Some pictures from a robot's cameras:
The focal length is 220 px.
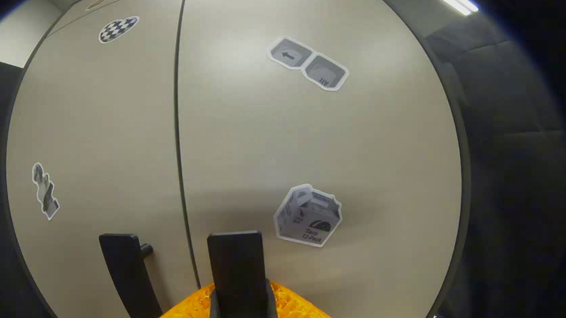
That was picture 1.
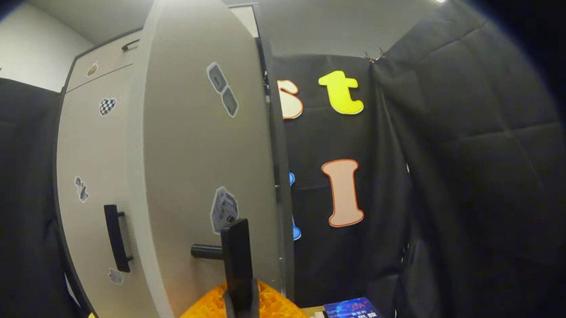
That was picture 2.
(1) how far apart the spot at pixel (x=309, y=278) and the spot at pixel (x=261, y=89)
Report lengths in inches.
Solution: 34.5 in or so.
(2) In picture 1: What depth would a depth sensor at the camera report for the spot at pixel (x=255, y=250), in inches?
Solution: 4.0 in from the camera.
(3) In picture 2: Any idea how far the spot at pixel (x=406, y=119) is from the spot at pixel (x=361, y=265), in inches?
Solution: 30.5 in
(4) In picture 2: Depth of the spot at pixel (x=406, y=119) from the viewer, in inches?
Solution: About 33.2 in from the camera.
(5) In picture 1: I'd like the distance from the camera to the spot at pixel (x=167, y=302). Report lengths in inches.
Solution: About 4.8 in from the camera.
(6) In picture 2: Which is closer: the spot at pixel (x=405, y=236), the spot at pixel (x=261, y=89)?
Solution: Closer: the spot at pixel (x=261, y=89)
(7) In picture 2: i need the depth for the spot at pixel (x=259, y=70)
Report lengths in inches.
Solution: The depth is 13.0 in.
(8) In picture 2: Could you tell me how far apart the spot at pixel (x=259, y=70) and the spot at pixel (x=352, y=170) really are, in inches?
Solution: roughly 28.2 in
